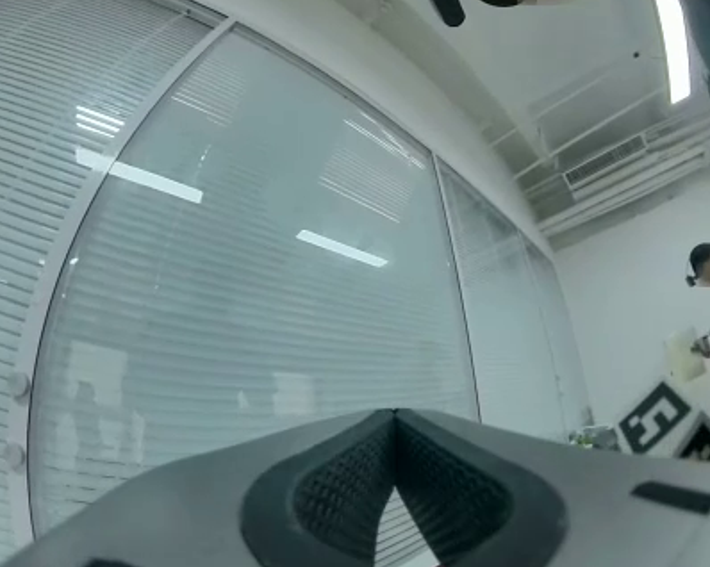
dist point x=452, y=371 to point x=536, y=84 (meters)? 3.00 metres.
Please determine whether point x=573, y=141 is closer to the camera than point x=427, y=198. No.
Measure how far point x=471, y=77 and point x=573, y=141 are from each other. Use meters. 1.57 metres.
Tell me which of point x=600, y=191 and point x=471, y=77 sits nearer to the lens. Point x=471, y=77.
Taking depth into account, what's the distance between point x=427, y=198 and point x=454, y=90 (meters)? 2.08 metres.
